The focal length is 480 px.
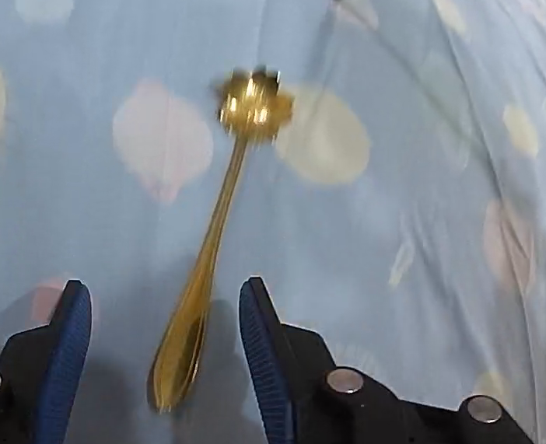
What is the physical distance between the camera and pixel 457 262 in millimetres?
193

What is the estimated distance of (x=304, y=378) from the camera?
0.088m

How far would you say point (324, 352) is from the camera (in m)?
0.097

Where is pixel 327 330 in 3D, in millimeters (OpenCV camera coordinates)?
(19, 36, 154)

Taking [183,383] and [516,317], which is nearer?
[183,383]

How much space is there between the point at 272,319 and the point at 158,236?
5.1 cm

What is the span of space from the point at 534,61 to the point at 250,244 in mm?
297

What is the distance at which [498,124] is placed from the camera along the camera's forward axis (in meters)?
0.250

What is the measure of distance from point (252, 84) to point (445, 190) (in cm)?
10.0

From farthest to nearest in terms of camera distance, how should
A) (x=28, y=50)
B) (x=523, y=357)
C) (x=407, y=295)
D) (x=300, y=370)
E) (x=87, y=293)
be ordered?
1. (x=523, y=357)
2. (x=407, y=295)
3. (x=28, y=50)
4. (x=87, y=293)
5. (x=300, y=370)

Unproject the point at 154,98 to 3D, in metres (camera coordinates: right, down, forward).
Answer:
(-0.040, -0.042, 0.156)

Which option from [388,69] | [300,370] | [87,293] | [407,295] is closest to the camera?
[300,370]

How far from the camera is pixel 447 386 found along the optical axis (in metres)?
0.168

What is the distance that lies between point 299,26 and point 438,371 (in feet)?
0.511

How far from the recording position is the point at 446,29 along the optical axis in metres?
0.265

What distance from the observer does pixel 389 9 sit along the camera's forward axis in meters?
0.244

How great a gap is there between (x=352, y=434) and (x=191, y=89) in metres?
0.130

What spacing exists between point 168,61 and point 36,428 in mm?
136

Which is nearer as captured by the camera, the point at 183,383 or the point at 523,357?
the point at 183,383

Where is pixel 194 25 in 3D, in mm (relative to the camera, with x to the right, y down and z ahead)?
(-29, -78, 177)

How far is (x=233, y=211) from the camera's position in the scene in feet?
0.506

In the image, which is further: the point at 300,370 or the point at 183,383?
the point at 183,383

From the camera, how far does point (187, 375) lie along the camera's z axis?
0.420 feet
